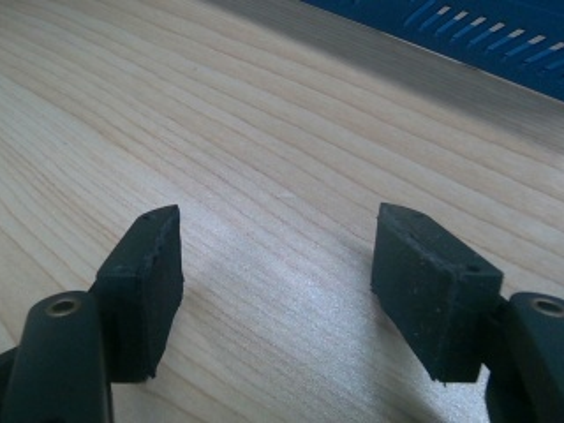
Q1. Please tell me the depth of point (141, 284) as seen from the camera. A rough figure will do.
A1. approximately 64 mm

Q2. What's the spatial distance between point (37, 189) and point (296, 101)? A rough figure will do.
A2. approximately 103 mm

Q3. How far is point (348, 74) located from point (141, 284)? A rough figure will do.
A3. approximately 125 mm

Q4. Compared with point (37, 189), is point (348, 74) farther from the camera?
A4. yes

